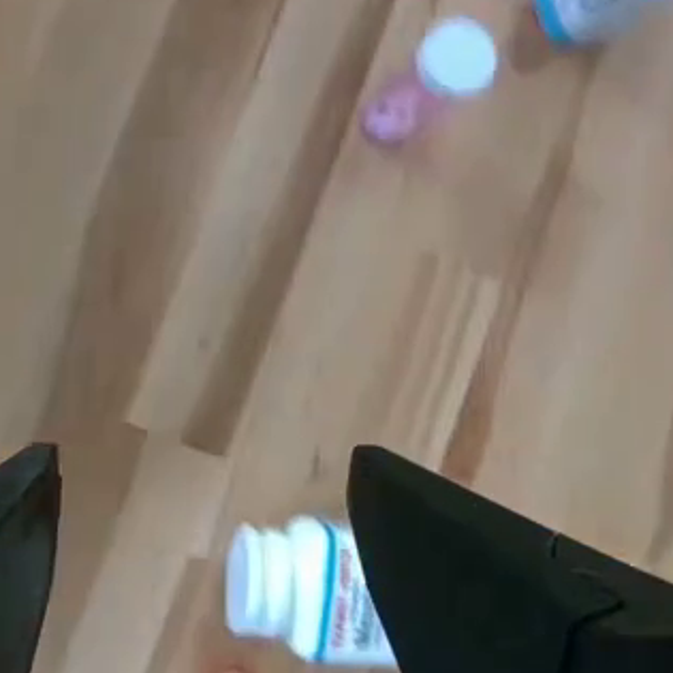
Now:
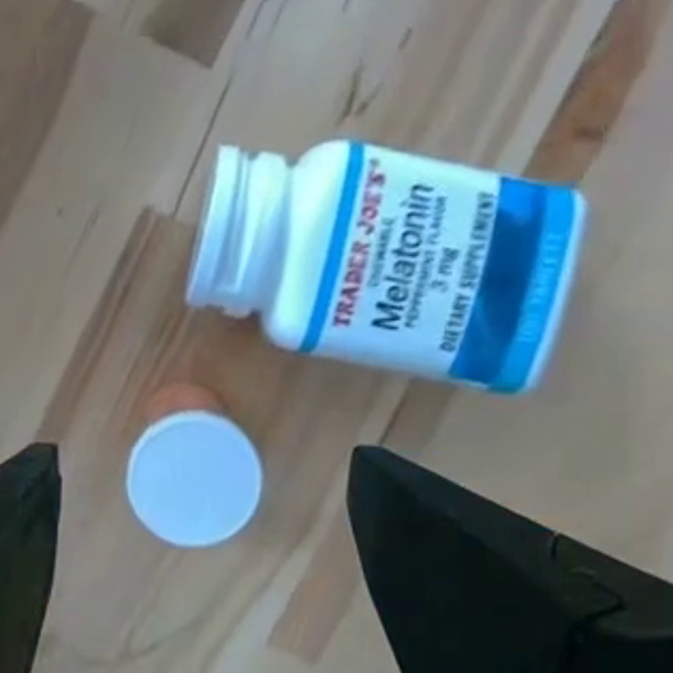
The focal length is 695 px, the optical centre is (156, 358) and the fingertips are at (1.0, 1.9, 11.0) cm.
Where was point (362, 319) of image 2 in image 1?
[349, 641]
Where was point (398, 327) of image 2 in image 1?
[370, 644]
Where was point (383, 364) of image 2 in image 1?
[363, 665]
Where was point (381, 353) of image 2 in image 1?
[362, 660]
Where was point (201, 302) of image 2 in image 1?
[245, 630]
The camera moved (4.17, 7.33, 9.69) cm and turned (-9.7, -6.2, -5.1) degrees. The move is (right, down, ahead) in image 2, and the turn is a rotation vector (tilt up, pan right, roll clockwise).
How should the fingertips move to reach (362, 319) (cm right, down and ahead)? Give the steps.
In image 1: (349, 641)
Lens distortion: small
Corrected for the turn = (349, 641) rotated by (9.7, 6.2, 5.1) degrees = (399, 537)
Parallax in y = 537 - 319 = 218 px
Pixels from centre = 537 - 358 = 179 px
Depth = (focal length * move down - pixels from centre * move ahead) / parallax = (695 * 7.33 - 179 * 9.69) / 218 = (5094.35 - 1734.51) / 218 = 3359.84 / 218 = 15.4 cm
Right of the camera = (x - centre x) * depth / focal length = (362 - 156) * 15.4 / 695 = 4.6 cm
Down from the camera = (y - centre y) * depth / focal length = (319 - 358) * 15.4 / 695 = -0.9 cm
Offset = (right, down, depth) - fingertips = (4.6, -0.9, 15.4) - (1.0, 1.9, 11.0) = (3.6, -2.8, 4.4) cm
Is that point where the fingertips would close? no
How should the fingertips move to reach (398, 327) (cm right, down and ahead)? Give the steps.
In image 1: (370, 644)
Lens distortion: small
Corrected for the turn = (370, 644) rotated by (9.7, 6.2, 5.1) degrees = (420, 543)
Parallax in y = 543 - 327 = 216 px
Pixels from centre = 543 - 358 = 185 px
Depth = (focal length * move down - pixels from centre * move ahead) / parallax = (695 * 7.33 - 185 * 9.69) / 216 = (5094.35 - 1792.65) / 216 = 3301.7 / 216 = 15.3 cm
Right of the camera = (x - centre x) * depth / focal length = (398 - 156) * 15.3 / 695 = 5.3 cm
Down from the camera = (y - centre y) * depth / focal length = (327 - 358) * 15.3 / 695 = -0.7 cm
Offset = (right, down, depth) - fingertips = (5.3, -0.7, 15.3) - (1.0, 1.9, 11.0) = (4.3, -2.6, 4.3) cm
Is that point where the fingertips would close? no
